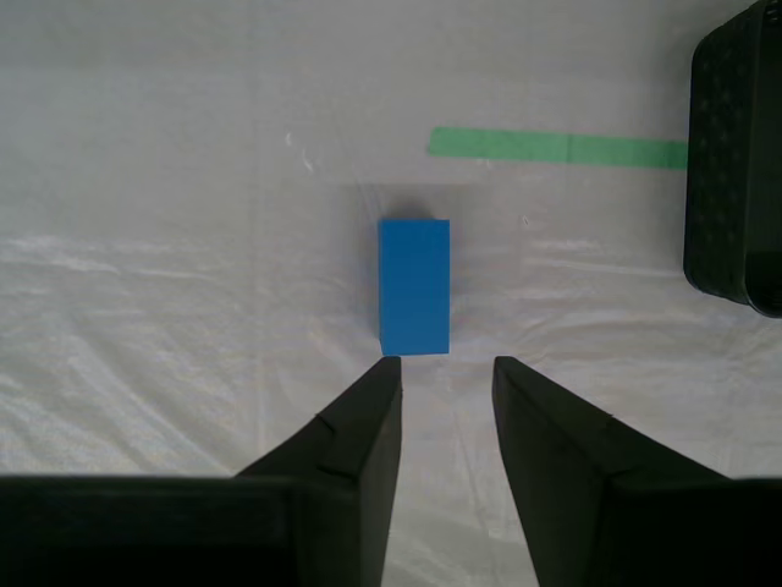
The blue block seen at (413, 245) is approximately 4 cm in width.
